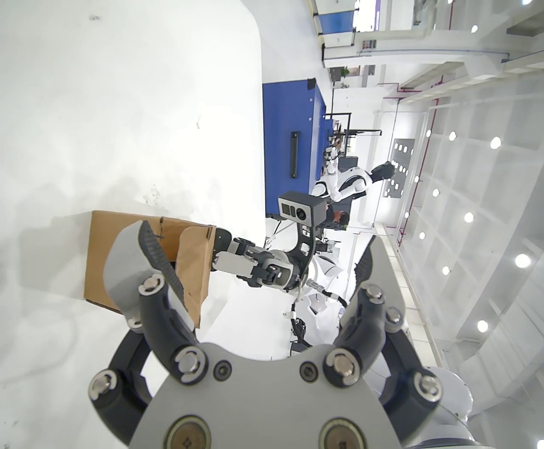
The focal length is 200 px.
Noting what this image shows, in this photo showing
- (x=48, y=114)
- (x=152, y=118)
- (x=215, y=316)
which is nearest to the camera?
(x=48, y=114)

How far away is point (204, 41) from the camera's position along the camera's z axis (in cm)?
28.5

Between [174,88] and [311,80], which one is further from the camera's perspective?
[311,80]

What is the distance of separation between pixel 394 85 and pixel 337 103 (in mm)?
1711

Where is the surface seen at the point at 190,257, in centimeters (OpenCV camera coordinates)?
(-5.9, 2.2, 16.1)

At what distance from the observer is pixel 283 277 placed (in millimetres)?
274

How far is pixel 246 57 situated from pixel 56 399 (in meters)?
0.590

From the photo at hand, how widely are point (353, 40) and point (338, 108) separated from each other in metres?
1.823

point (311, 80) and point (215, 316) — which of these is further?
point (311, 80)

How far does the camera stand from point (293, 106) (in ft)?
1.887

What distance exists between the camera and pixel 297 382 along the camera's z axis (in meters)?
0.056

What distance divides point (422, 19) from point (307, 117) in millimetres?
6724

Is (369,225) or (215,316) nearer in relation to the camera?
(215,316)

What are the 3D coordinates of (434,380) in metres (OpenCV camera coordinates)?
(0.056, 0.050, 0.062)

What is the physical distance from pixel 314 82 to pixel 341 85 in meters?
7.191

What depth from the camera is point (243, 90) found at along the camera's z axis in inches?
16.57

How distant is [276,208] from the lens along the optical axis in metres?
0.713

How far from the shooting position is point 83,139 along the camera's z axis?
6.34 inches

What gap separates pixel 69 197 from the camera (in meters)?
0.157

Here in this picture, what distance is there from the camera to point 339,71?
5870mm

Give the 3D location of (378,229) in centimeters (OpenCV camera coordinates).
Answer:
(388.2, -2.1, 688.1)

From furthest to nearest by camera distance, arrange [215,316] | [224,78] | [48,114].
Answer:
[215,316]
[224,78]
[48,114]

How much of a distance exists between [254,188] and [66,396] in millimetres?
487
